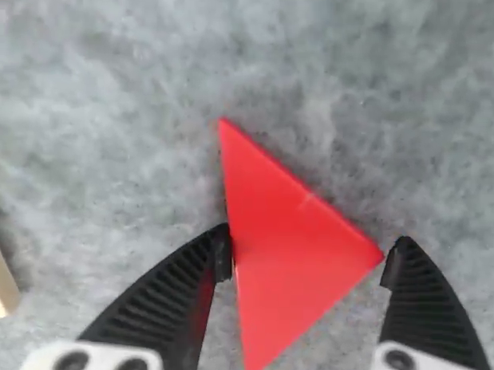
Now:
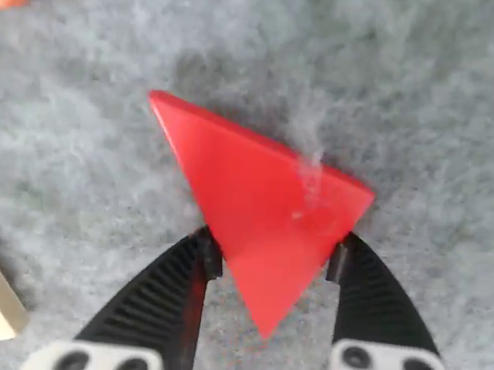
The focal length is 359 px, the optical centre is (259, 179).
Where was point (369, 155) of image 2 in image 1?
[378, 145]
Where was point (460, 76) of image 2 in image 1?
[466, 71]
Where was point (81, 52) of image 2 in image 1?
[108, 26]
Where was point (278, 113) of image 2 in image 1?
[293, 99]
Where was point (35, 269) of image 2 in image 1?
[34, 245]
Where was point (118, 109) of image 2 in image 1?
[137, 84]
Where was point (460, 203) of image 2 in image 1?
[461, 199]
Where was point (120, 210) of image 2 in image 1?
[128, 187]
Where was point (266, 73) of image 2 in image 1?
[283, 57]
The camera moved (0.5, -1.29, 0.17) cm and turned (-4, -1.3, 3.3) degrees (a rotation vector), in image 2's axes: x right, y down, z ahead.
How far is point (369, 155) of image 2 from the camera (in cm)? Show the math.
In image 1: (378, 145)
Lens distortion: small
With the camera's turn undone = (378, 145) rotated by (4, 1.3, -3.3) degrees = (385, 112)
Shift in y = 112 − 155 = -43 px
Pixels from centre = 112 − 179 = -67 px
Depth = (focal length × move down − pixels from centre × move ahead) / shift = (359 × (-1.29) − (-67) × 0.17) / (-43) = (-463.11 − (-11.39)) / (-43) = -451.72 / (-43) = 10.5 cm
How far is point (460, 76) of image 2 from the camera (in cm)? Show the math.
In image 1: (466, 71)
Lens distortion: small
With the camera's turn undone = (466, 71) rotated by (4, 1.3, -3.3) degrees = (475, 29)
Shift in y = 29 − 76 = -47 px
Pixels from centre = 29 − 179 = -150 px
Depth = (focal length × move down − pixels from centre × move ahead) / shift = (359 × (-1.29) − (-150) × 0.17) / (-47) = (-463.11 − (-25.5)) / (-47) = -437.61 / (-47) = 9.3 cm
